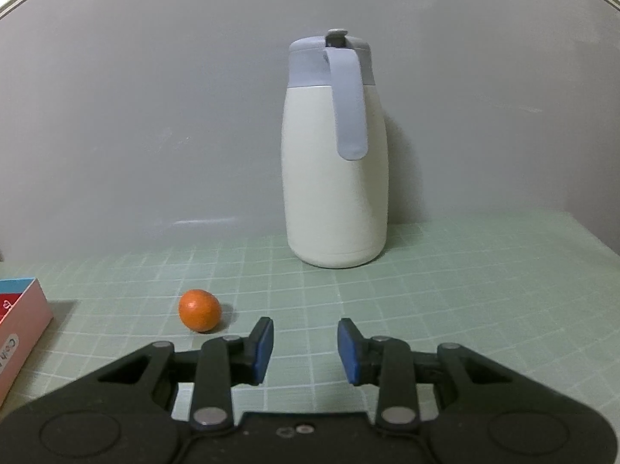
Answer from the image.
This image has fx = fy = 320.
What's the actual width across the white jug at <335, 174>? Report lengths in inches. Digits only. 4.6
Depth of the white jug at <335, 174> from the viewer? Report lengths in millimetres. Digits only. 320
